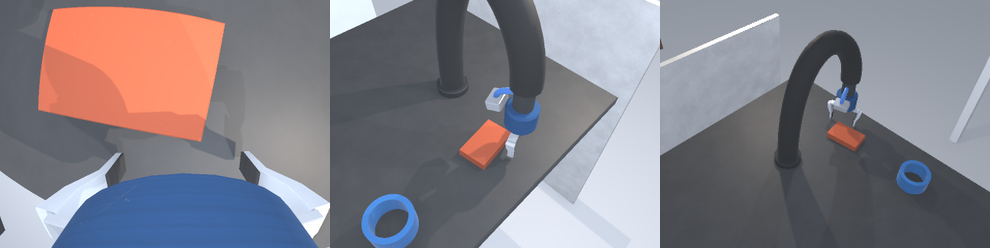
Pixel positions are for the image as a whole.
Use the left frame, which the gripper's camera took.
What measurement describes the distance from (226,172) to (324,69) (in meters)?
0.125

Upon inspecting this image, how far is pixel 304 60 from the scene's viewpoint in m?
0.108

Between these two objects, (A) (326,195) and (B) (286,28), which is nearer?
(B) (286,28)

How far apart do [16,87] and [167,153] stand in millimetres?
153

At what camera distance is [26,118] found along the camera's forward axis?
0.135 meters

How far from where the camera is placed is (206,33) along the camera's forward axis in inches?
3.60

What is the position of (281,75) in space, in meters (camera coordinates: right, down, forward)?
(0.087, -0.037, 0.113)

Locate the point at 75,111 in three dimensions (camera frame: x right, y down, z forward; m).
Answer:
(-0.058, -0.008, 0.107)

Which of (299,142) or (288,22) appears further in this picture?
(299,142)

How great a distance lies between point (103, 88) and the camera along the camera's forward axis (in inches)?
4.03

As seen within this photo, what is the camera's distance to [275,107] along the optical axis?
119mm

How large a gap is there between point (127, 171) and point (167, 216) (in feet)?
0.395

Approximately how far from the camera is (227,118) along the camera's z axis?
12.3cm

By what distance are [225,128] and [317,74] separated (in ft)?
0.314

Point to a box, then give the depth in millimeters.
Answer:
[131,68], 99 millimeters

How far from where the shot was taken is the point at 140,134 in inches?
5.13

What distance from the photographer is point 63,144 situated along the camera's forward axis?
5.40 inches
